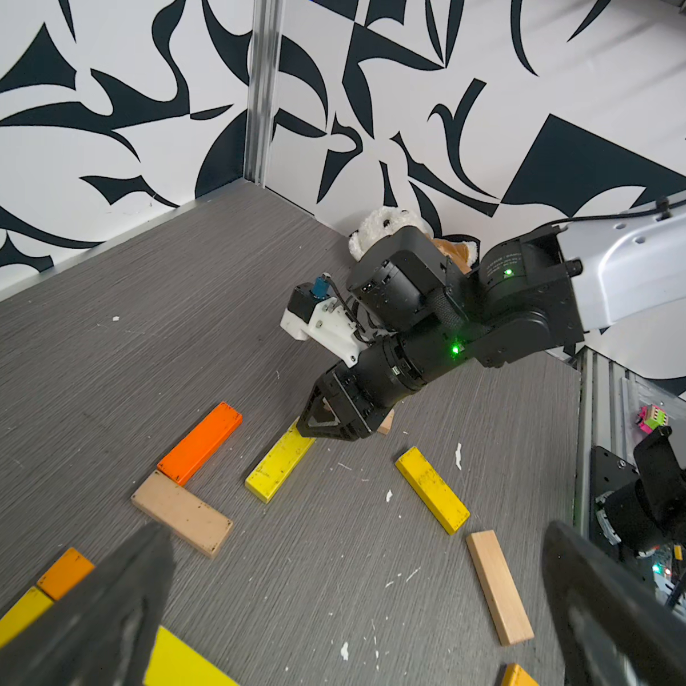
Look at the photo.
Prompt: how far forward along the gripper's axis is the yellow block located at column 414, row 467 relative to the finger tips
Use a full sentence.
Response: The forward distance from the fingertips along the gripper's pointing direction to the yellow block located at column 414, row 467 is 26.4 cm.

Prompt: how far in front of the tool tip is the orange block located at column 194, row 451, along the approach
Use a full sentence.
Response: Moving straight along its axis, the tool tip reaches the level of the orange block located at column 194, row 451 after 23.2 cm.

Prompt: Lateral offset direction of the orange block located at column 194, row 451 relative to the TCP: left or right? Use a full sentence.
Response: To bring the tool in line with the orange block located at column 194, row 451, nudge it left.

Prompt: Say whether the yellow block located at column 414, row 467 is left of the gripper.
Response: No

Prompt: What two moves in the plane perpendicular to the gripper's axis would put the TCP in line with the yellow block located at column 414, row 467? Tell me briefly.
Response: Move 7.9 cm right and 24.3 cm down.

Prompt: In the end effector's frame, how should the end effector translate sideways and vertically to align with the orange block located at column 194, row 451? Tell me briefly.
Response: You'd move 15.5 cm left and 19.0 cm down.

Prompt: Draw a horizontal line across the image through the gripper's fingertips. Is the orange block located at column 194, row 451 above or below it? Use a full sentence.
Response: In the image, the orange block located at column 194, row 451 is above the gripper's fingertips.

